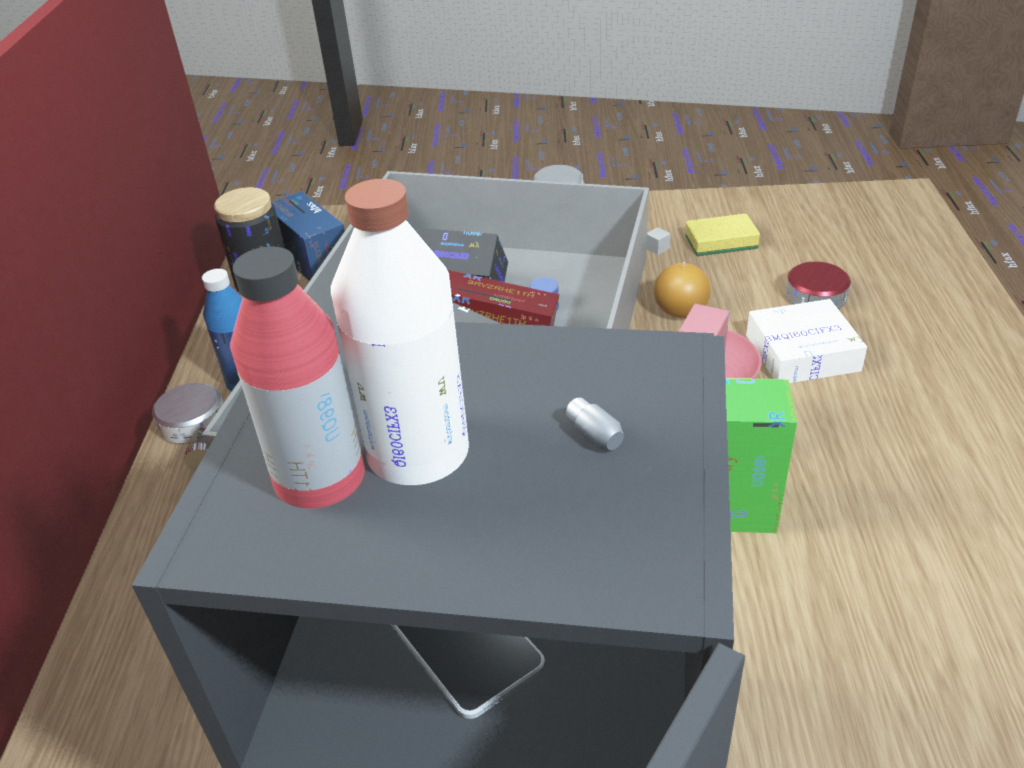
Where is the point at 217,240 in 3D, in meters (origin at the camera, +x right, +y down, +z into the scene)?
(-0.500, -0.244, 1.619)

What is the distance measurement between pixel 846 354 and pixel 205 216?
3.357 ft

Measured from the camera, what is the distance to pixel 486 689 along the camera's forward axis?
65.8 centimetres

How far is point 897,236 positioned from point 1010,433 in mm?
443

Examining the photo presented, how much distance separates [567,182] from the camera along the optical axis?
4.660ft

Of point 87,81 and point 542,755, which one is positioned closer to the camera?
point 542,755

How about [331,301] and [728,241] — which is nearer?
[331,301]

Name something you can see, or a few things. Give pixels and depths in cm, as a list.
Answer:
- bottle (399, 341): 49.2 cm
- box (307, 231): 140.7 cm

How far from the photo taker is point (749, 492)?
0.987 m

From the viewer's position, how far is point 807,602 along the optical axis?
37.52 inches

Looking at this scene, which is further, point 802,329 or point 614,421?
point 802,329

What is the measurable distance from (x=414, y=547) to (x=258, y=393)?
0.118 meters

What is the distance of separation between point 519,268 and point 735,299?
32.4 centimetres

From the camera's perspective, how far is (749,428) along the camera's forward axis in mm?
930

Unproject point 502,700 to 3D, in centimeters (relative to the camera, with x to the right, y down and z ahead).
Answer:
(-0.7, 21.9, 66.0)

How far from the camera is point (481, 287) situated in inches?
49.66

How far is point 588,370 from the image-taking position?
2.071ft

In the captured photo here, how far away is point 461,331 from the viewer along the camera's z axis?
0.672 meters
